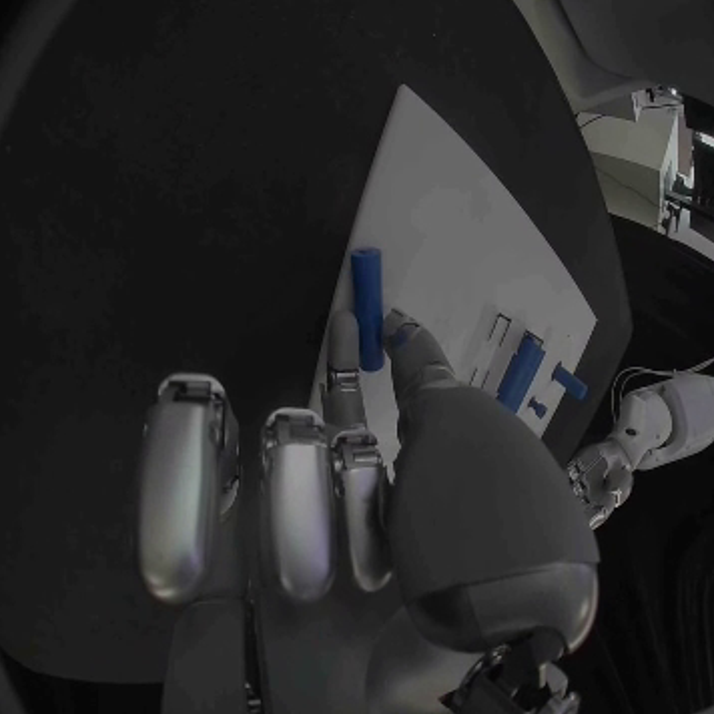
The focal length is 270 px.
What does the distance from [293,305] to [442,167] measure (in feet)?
0.335

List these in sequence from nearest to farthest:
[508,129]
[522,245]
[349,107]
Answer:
1. [349,107]
2. [508,129]
3. [522,245]

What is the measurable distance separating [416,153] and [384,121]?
0.022 meters

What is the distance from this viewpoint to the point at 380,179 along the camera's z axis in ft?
0.415

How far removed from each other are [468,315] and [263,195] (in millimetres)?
146

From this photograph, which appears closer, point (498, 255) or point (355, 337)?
point (355, 337)

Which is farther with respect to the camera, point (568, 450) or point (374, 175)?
point (568, 450)

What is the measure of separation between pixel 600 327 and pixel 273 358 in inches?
19.17

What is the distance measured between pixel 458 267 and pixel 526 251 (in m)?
0.079

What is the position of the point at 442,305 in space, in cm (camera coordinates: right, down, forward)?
(5.5, -2.8, 17.2)

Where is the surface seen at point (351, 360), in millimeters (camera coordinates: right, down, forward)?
(-2, 1, 133)

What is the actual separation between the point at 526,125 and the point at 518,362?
0.494 ft

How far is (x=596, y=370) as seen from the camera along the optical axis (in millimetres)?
393

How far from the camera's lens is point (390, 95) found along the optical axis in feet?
0.375

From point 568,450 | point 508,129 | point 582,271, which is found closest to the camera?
point 508,129

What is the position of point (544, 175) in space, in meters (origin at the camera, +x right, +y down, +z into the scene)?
(0.147, -0.125, 0.171)

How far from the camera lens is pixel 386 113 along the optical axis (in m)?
0.118

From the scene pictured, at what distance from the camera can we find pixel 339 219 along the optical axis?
0.130 meters

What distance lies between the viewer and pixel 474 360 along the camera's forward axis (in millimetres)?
195

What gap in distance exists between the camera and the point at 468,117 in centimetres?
13.1

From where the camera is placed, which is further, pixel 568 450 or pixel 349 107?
pixel 568 450

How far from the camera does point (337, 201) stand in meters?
0.126

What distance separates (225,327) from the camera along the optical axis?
0.411 ft
